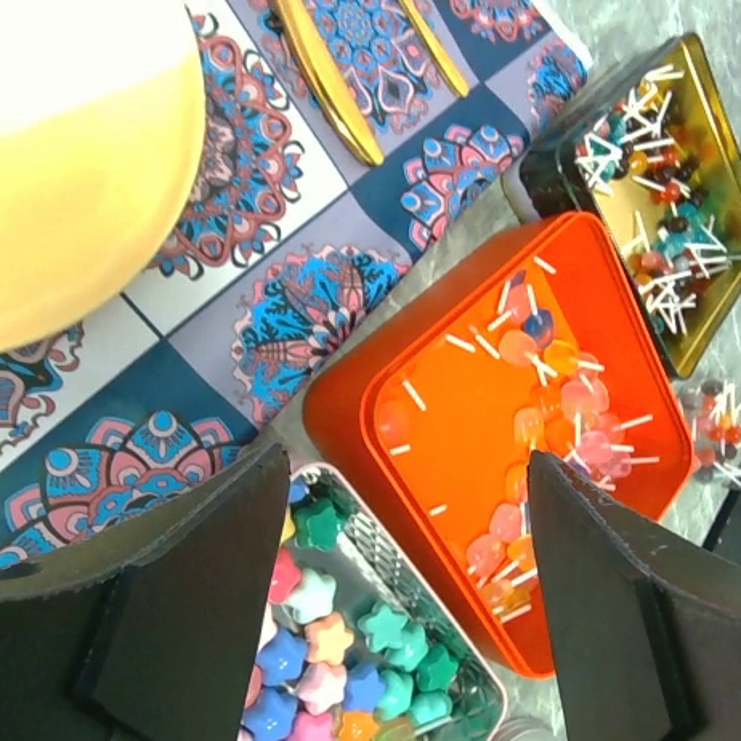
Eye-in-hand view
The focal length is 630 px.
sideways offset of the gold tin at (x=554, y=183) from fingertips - right: 71 mm
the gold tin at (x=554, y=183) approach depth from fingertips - 229 mm
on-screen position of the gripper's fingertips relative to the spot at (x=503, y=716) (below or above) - above
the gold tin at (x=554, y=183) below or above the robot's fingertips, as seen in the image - above
